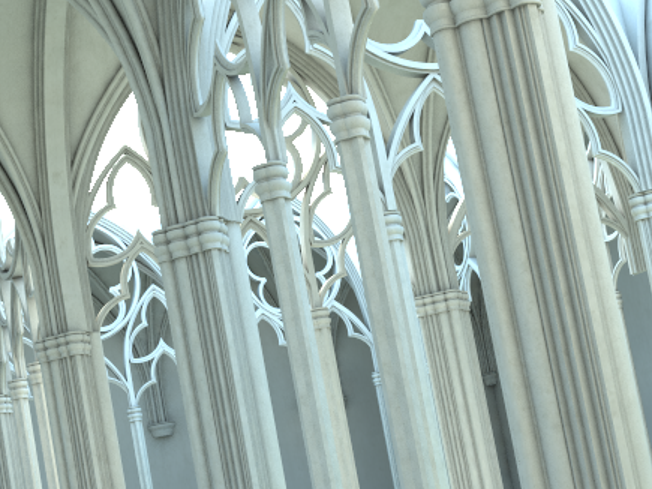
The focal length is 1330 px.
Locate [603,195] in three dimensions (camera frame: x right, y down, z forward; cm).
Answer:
(375, -67, 1783)

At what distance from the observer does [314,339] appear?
346 inches

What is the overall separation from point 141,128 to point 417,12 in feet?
11.4

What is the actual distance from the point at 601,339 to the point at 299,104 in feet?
18.6

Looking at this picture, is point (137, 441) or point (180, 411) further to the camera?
point (180, 411)

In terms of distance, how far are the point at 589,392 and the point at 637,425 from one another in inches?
15.4

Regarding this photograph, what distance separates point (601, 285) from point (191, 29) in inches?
199

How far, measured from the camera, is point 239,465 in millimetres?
9868

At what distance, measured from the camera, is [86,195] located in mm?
15071

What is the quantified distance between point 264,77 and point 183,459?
19725 mm

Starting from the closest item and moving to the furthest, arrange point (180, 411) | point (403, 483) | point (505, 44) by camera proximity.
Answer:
point (505, 44)
point (403, 483)
point (180, 411)

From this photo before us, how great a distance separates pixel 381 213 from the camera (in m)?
7.74

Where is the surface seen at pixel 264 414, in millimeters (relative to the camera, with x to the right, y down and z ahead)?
(-466, 1299, 10180)

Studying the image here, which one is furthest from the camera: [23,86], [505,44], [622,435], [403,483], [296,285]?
[23,86]

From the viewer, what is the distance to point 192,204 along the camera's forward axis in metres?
10.3

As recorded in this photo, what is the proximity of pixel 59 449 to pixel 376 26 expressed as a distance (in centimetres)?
597

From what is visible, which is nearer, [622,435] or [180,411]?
[622,435]

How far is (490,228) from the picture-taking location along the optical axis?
600cm

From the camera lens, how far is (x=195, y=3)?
10.1m

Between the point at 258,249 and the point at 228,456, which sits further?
the point at 258,249

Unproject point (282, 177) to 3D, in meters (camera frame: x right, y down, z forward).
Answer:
(-0.28, -0.44, 8.93)

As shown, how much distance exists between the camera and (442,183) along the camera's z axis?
16.9 meters

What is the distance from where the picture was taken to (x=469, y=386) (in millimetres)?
15986
